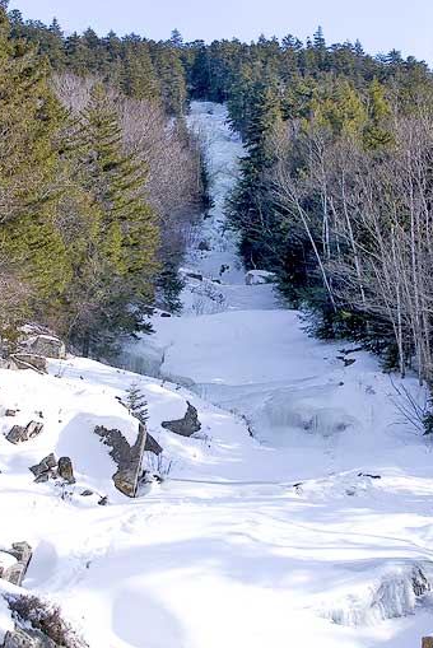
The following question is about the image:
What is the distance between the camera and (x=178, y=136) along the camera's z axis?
53085mm

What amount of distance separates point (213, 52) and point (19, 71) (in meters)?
67.9

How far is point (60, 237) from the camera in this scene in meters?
17.8

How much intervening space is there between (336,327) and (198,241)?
26369 millimetres

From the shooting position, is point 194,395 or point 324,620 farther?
point 194,395

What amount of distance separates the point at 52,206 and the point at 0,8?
535cm

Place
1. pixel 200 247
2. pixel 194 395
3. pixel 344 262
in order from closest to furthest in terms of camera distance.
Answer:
pixel 194 395, pixel 344 262, pixel 200 247

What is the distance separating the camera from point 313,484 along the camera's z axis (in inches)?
526

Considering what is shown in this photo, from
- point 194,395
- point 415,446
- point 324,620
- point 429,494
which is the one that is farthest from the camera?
point 194,395

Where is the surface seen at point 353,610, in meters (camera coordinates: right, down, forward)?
(1.53, 3.20, 7.68)

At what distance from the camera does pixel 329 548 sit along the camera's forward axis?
946cm

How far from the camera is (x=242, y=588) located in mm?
7912

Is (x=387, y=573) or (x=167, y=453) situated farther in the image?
(x=167, y=453)

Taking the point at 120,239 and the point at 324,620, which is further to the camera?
the point at 120,239

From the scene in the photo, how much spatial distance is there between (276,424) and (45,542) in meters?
11.1

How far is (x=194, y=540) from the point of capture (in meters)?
9.19

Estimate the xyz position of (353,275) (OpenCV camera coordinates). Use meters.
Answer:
(4.77, -1.68, 24.23)

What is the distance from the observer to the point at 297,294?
103 feet

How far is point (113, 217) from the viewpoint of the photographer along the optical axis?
2502 centimetres

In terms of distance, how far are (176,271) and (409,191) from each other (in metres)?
17.2

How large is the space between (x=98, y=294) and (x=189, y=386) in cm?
428

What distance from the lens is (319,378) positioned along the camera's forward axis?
71.7ft

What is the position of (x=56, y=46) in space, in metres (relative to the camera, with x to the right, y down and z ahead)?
(-12.97, -22.53, 57.02)
